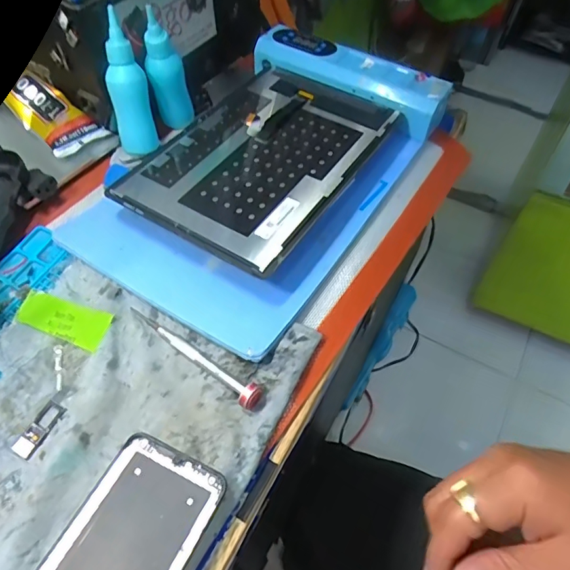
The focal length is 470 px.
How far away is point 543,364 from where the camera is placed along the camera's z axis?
122.7cm

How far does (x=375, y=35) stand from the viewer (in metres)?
1.430

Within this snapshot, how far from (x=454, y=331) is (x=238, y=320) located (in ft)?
3.465

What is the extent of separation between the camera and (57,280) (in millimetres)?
374

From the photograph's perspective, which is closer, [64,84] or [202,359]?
[202,359]

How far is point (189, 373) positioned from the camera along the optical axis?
0.336 m

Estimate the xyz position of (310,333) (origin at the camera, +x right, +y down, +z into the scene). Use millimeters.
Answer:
(19, 36, 352)

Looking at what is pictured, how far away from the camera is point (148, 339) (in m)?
0.349

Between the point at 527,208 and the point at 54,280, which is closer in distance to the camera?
the point at 54,280

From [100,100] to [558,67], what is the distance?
266.0cm

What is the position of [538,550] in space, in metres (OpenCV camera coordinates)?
(0.132, 0.138, 0.246)

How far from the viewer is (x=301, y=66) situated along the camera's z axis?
50.4 centimetres

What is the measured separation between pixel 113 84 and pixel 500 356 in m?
1.158

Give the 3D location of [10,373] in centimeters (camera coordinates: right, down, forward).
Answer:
(-19.5, 6.3, 33.7)

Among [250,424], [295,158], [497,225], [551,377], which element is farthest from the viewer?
[497,225]

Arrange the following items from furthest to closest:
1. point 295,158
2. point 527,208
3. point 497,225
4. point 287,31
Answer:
point 497,225
point 527,208
point 287,31
point 295,158

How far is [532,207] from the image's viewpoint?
0.979 meters

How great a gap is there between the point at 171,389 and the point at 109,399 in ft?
0.138

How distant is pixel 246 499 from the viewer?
30.1 centimetres

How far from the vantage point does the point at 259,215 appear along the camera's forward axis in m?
0.377

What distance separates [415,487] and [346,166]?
37.5 centimetres

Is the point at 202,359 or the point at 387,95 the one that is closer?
the point at 202,359

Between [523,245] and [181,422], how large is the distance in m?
0.978
